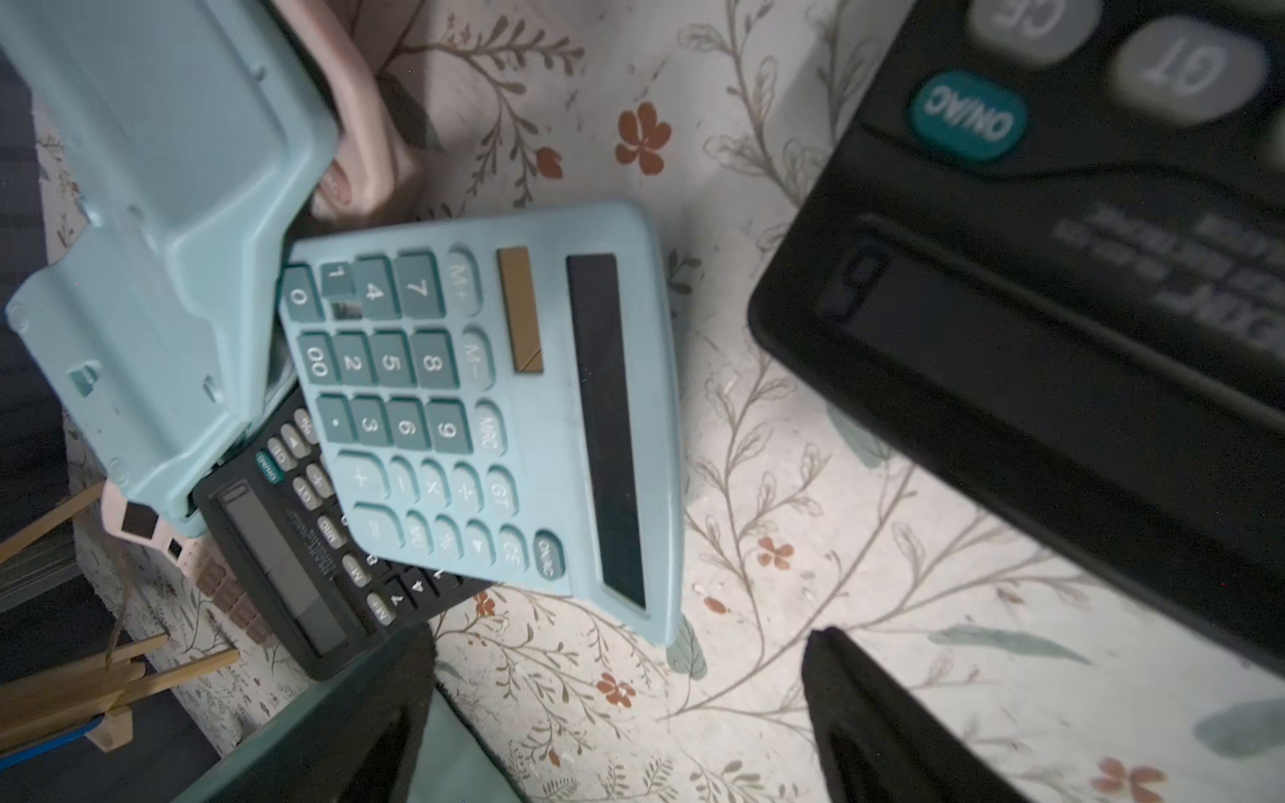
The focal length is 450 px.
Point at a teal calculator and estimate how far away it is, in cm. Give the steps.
Position in the image: (479, 338)
Opposite edges: (464, 220), (503, 581)
Span in pixels = √((503 - 464)² + (581 - 220)²) = 363 px
True span ≈ 11.7 cm
Depth = focal length · true span / span in pixels = 450 · 11.7 / 363 = 14.5 cm
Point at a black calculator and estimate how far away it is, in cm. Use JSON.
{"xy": [332, 597], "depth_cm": 23.8}
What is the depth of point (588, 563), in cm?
14.9
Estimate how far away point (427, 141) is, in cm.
15.7
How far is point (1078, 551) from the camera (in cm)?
7.3
